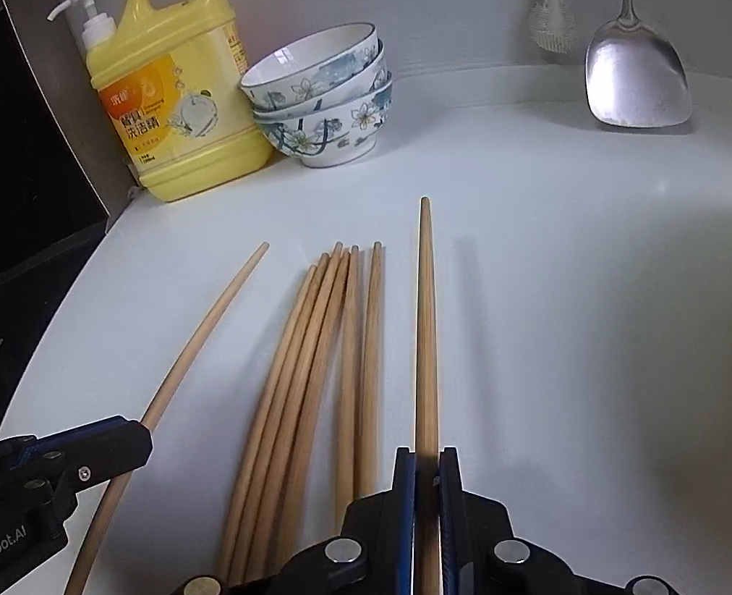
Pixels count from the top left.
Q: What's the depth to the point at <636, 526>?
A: Close to 11.8 centimetres.
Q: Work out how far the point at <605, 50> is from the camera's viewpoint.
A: About 27.6 centimetres from the camera.
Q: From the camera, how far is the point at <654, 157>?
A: Maybe 28.0 centimetres.
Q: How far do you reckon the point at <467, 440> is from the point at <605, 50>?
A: ~31.6 centimetres
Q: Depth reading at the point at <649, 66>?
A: 27.0 centimetres.
